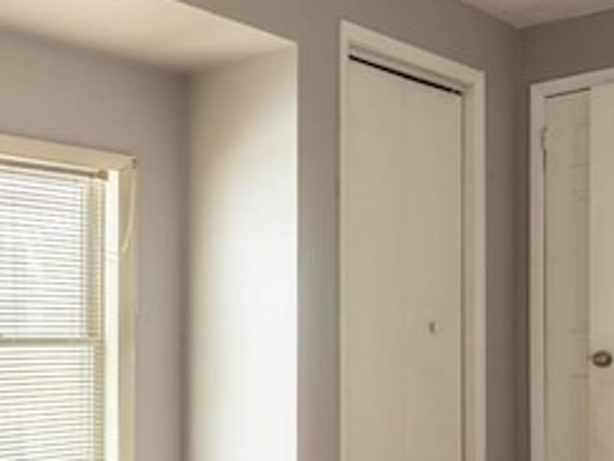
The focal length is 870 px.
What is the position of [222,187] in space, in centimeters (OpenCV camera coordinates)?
(-34, -16, 340)

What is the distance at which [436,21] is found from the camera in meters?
3.84

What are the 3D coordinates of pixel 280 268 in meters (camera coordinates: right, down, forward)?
(-0.10, 0.14, 3.15)

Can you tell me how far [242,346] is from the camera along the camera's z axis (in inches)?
128

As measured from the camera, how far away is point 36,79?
3.11 m

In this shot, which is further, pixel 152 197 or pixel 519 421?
pixel 519 421

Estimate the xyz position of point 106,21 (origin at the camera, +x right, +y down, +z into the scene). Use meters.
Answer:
(-0.68, -0.70, 2.96)

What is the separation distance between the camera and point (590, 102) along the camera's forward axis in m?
4.04

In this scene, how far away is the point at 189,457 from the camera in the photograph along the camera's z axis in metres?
3.45

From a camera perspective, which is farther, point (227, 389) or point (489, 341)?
point (489, 341)

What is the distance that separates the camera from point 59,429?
3.10m

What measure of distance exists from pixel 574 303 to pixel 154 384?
6.46ft

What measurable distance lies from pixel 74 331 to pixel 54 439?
0.41m

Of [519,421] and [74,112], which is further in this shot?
[519,421]

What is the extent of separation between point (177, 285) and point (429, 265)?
1.10 meters

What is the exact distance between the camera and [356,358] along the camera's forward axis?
3436 millimetres

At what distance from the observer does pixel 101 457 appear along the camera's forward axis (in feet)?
10.6

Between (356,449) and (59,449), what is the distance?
1.16 m

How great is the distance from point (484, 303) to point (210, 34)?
1762 millimetres

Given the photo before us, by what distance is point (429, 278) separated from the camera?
3817 millimetres

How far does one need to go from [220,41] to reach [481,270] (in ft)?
5.27
